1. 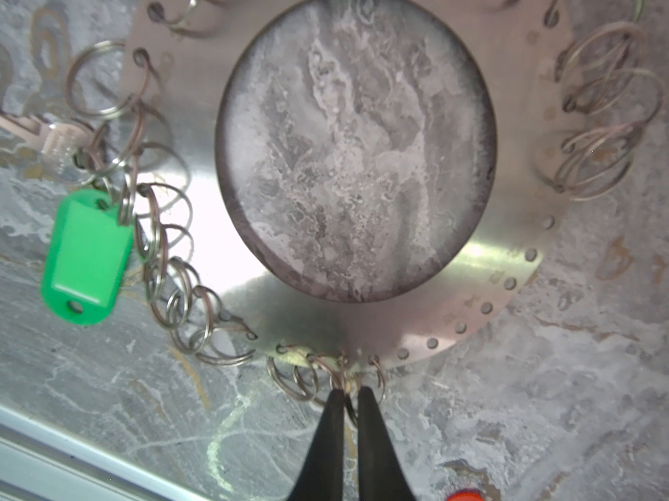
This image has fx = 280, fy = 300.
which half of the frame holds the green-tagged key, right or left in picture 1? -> Left
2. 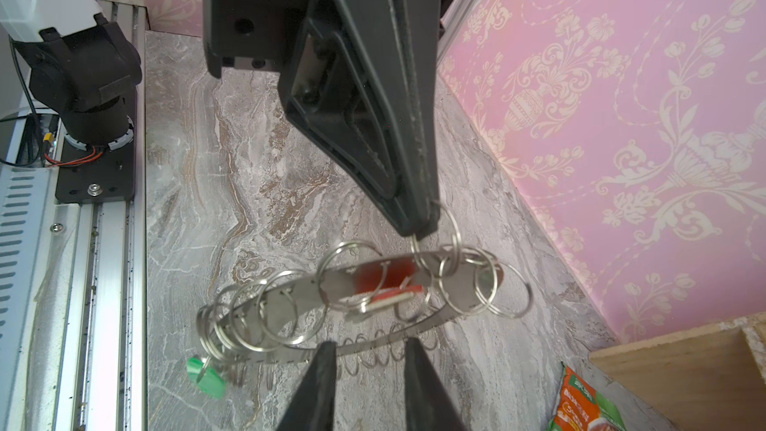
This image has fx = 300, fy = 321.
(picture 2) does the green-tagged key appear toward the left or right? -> Left
